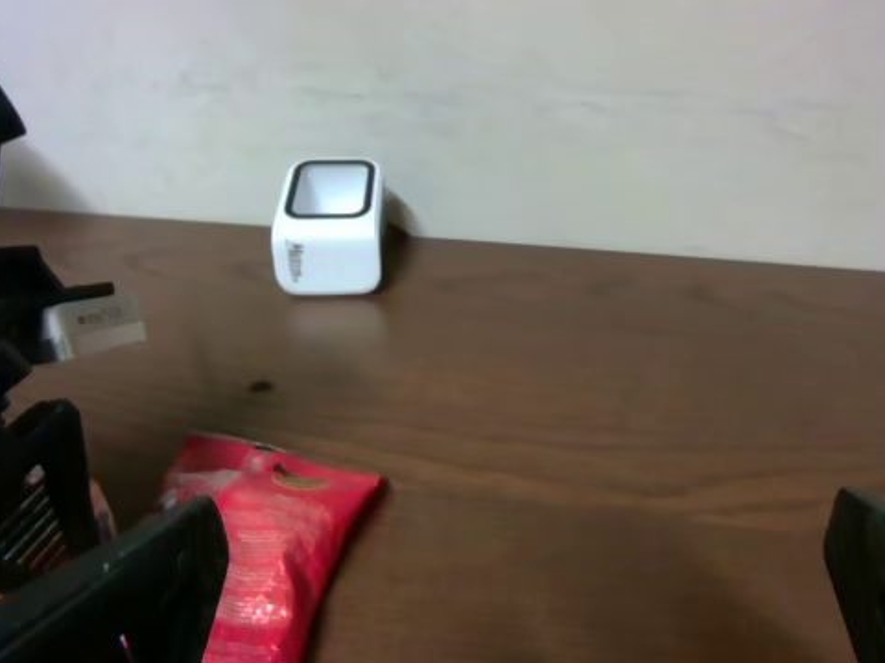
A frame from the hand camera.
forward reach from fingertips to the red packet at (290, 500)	14.1 centimeters.
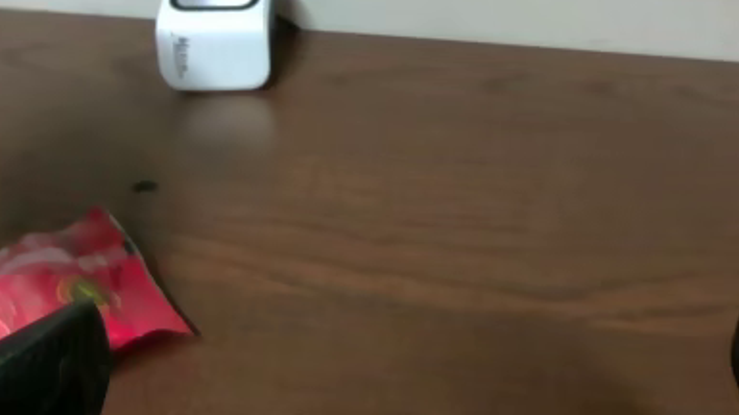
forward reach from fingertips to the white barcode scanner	39.5 centimeters.
